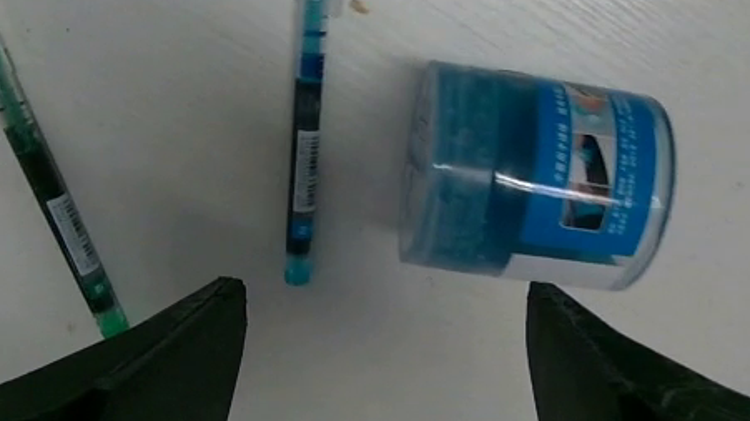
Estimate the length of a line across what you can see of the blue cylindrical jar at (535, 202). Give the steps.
Physical size ≈ 5.8 cm
Edge pixels: (526, 278), (552, 80)
Size in pixels = sqrt((552 - 526)^2 + (278 - 80)^2) = 200 px
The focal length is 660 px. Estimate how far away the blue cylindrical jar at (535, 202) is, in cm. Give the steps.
Depth = focal length * physical size / size in pixels = 660 * 5.8 / 200 = 19.1 cm
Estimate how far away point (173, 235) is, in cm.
24.1
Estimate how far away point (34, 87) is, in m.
0.220
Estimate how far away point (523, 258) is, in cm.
18.6
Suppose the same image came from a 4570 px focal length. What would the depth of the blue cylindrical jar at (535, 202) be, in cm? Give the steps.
Depth = focal length * physical size / size in pixels = 4570 * 5.8 / 200 = 132.5 cm
